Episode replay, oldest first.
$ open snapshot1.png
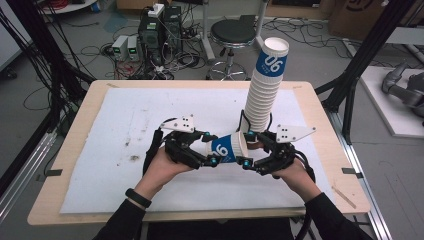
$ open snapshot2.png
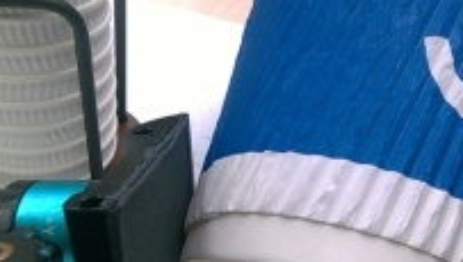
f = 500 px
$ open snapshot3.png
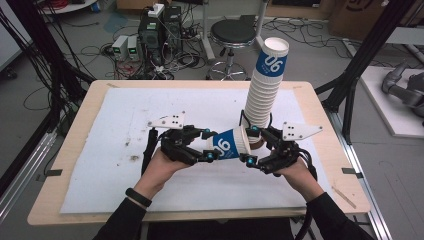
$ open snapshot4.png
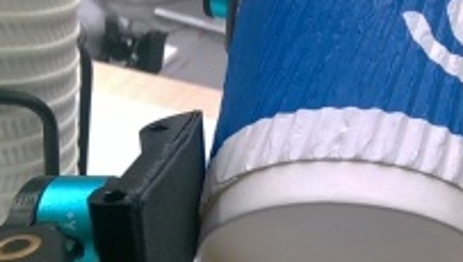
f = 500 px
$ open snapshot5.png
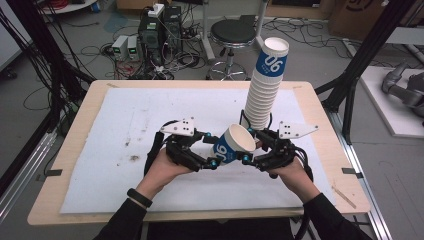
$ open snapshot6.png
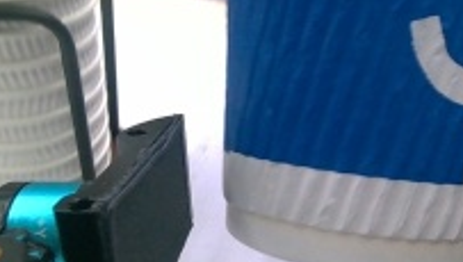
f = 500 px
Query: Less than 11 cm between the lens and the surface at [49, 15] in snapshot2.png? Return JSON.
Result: {"answer": false}
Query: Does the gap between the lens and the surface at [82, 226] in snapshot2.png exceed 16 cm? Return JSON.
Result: {"answer": false}
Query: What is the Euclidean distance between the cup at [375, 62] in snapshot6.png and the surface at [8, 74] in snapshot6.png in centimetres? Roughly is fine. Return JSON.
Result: {"answer_cm": 19}
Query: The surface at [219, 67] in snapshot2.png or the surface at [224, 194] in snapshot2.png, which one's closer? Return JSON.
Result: {"answer": "surface at [224, 194] in snapshot2.png"}
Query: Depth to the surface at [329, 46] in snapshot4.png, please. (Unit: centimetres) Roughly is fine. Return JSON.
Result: {"answer_cm": 9}
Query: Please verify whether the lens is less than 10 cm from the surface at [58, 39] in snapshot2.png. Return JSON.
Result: {"answer": false}
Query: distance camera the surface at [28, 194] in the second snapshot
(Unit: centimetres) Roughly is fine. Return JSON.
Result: {"answer_cm": 9}
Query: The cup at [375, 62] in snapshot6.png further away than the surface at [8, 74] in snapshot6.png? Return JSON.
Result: {"answer": false}
